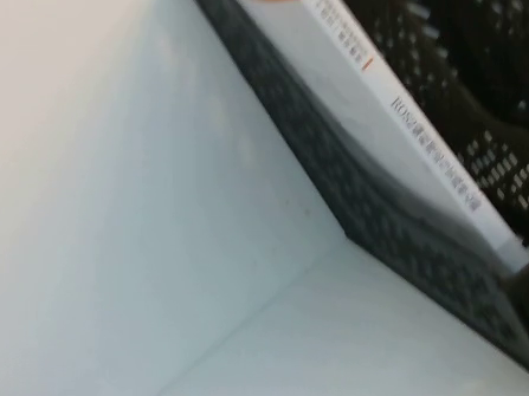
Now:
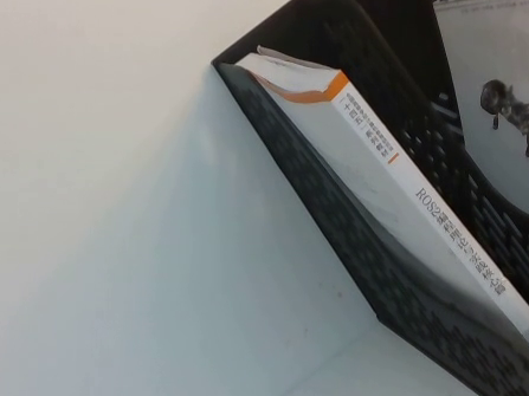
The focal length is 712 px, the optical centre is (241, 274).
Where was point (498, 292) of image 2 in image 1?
[473, 207]
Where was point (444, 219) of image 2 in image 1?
[420, 130]
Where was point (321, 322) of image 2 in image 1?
[288, 239]
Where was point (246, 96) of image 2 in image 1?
out of view
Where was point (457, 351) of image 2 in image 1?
[427, 268]
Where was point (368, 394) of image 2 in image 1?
[336, 312]
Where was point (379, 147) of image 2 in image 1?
[352, 51]
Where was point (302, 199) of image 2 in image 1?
[268, 110]
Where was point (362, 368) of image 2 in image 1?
[330, 286]
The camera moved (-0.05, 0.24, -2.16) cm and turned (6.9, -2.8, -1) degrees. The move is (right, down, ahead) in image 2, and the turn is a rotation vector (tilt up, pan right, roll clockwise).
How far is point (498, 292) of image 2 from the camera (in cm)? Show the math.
In image 1: (473, 207)
Lens distortion: small
With the camera's turn undone = (473, 207) rotated by (-6.9, 2.8, 1) degrees = (512, 297)
Parallax in x = 512 - 498 = 14 px
Pixels from centre = 512 - 241 = 271 px
Depth = (focal length * move right - pixels from centre * move ahead) / parallax = (712 * (-0.05) - 271 * (-2.16)) / 14 = (-35.6 - (-585.36)) / 14 = 549.76 / 14 = 39.3 cm
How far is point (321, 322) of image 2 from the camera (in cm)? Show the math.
In image 1: (288, 239)
Lens distortion: small
With the camera's turn undone = (288, 239) rotated by (-6.9, 2.8, 1) degrees = (323, 326)
Parallax in y = 326 - 322 = 4 px, too small to triangulate
Estimated depth ≈ 61.2 cm
